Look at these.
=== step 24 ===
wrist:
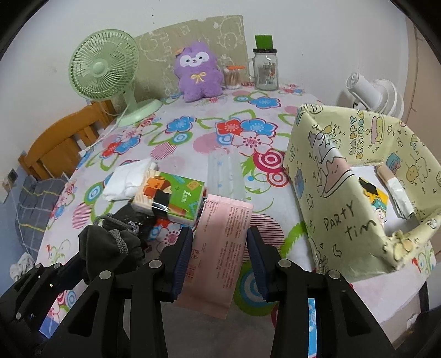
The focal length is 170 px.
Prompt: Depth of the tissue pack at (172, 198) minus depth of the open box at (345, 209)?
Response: Roughly 9.5 centimetres

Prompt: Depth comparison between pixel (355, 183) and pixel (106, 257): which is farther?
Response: Pixel (106, 257)

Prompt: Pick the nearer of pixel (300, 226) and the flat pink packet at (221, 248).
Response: The flat pink packet at (221, 248)

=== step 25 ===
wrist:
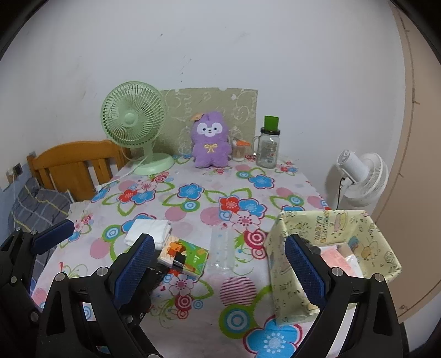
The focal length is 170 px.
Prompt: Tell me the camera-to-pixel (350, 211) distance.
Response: Roughly 24.2 centimetres

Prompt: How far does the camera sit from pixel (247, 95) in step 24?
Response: Roughly 43.9 centimetres

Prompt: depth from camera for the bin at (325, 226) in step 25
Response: Roughly 25.2 centimetres

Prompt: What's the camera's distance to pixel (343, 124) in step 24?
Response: Roughly 14.4 centimetres

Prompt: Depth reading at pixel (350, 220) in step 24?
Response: Roughly 7.7 centimetres

